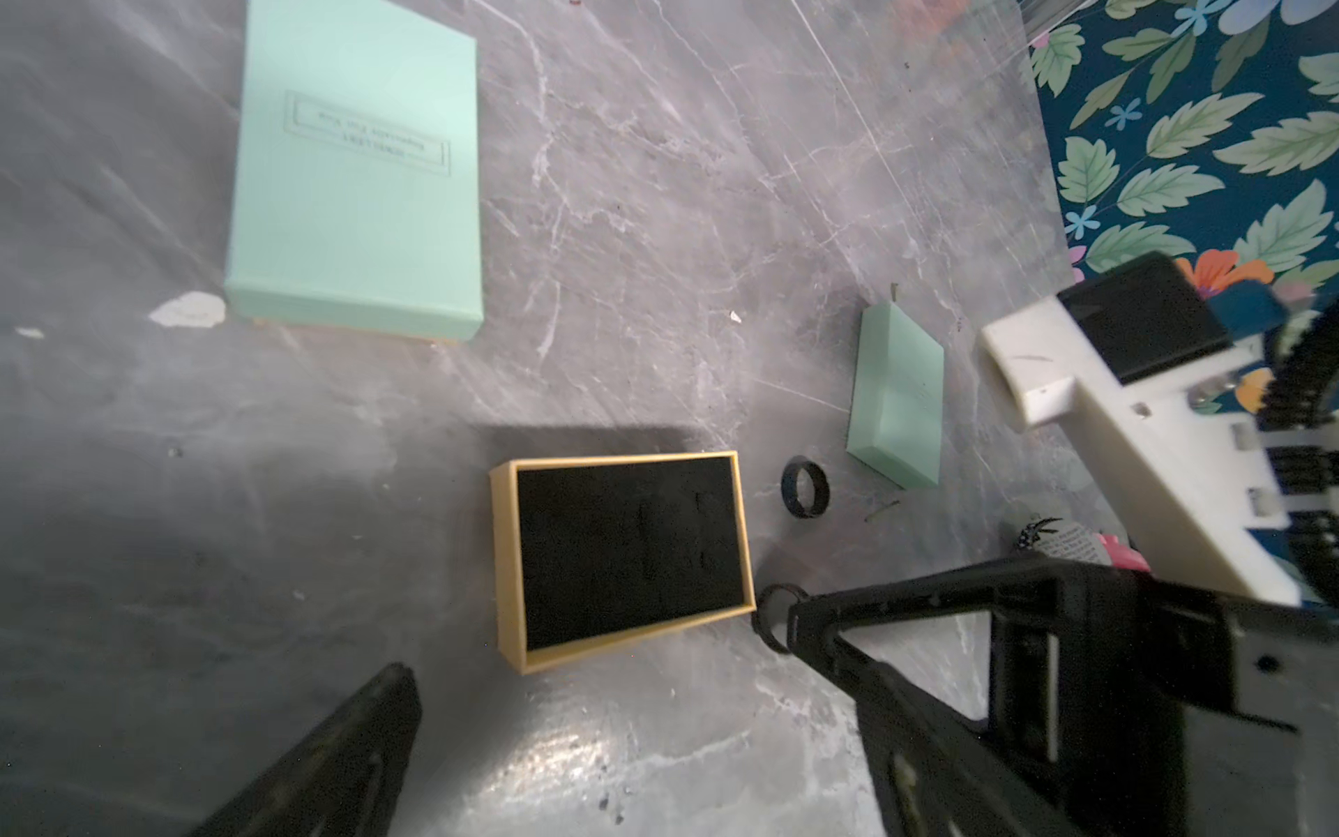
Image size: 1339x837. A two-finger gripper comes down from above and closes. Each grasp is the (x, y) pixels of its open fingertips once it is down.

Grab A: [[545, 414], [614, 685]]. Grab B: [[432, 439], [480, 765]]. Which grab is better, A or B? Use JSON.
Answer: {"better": "A", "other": "slips"}

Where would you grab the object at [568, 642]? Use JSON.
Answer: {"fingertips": [[606, 426], [628, 669]]}

